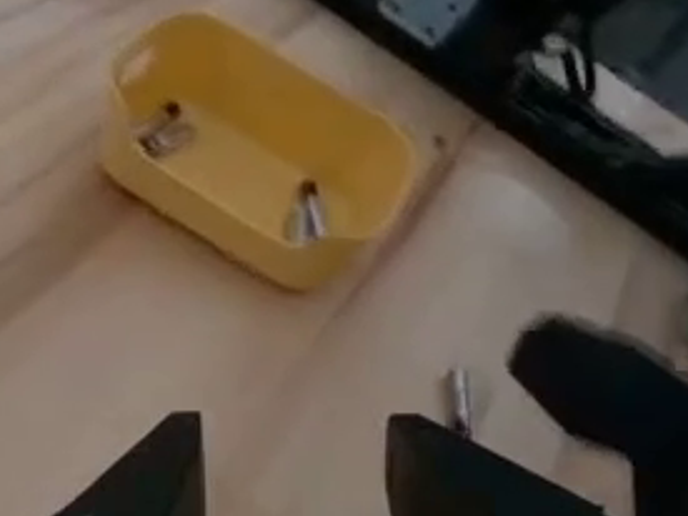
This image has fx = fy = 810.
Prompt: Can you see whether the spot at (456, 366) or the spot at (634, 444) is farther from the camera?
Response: spot at (456, 366)

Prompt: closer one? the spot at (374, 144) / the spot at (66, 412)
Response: spot at (66, 412)

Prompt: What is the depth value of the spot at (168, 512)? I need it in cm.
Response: 7.3

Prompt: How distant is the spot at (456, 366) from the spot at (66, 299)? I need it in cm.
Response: 20.7

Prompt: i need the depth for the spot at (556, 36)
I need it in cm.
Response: 62.4

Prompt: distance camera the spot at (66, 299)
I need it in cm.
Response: 35.6

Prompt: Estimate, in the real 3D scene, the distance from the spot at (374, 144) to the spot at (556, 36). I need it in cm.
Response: 23.9

